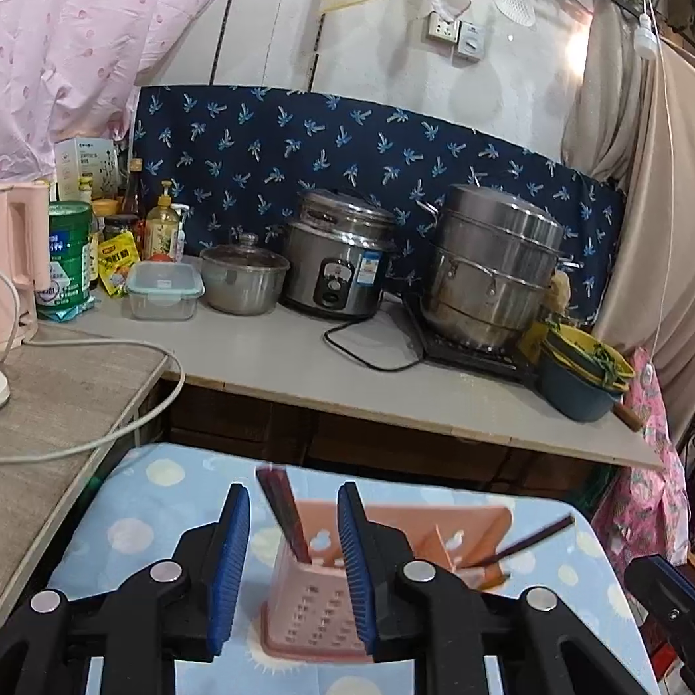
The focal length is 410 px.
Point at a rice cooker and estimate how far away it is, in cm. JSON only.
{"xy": [341, 239], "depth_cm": 79.1}
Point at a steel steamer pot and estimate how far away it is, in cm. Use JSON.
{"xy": [496, 257], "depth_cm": 68.7}
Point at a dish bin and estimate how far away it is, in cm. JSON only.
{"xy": [307, 614], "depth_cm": 26.0}
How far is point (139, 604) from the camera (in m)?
0.066
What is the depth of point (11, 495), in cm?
30.9
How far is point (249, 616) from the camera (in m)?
0.331
